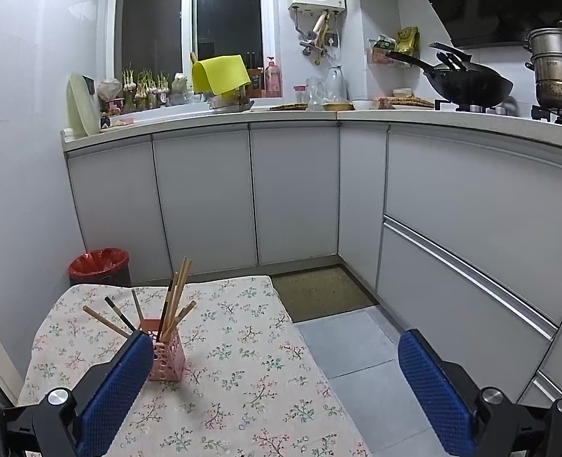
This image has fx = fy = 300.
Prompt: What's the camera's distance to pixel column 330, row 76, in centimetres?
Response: 160 cm

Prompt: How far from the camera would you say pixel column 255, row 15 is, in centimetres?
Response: 159 cm

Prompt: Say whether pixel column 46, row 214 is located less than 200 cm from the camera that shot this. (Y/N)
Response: Y

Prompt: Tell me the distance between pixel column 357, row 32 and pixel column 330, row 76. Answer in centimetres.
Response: 32 cm

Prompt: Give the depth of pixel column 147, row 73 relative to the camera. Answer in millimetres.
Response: 1495 mm

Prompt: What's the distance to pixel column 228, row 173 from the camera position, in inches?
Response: 48 in

